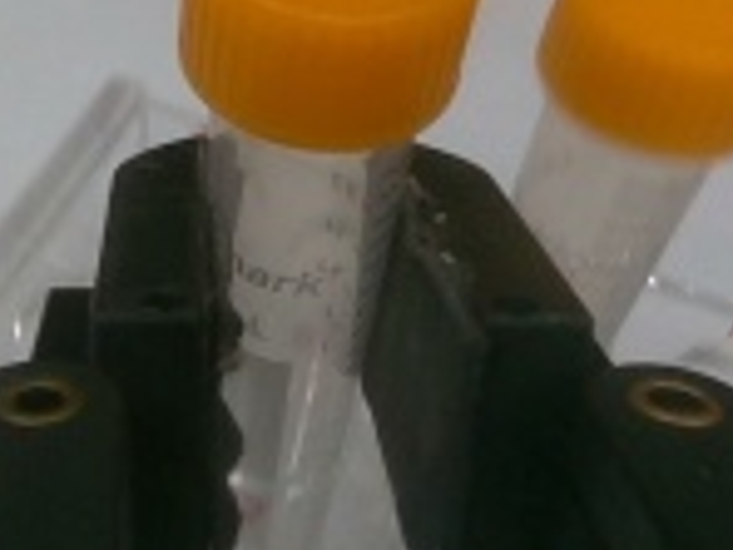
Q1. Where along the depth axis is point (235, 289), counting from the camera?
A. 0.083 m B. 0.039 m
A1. A. 0.083 m

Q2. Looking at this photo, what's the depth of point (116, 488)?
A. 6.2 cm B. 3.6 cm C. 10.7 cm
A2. A. 6.2 cm

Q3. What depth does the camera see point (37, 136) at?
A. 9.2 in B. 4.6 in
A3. A. 9.2 in

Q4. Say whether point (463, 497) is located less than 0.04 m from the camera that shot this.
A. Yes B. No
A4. B. No

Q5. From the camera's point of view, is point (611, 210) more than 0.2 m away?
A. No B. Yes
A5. A. No

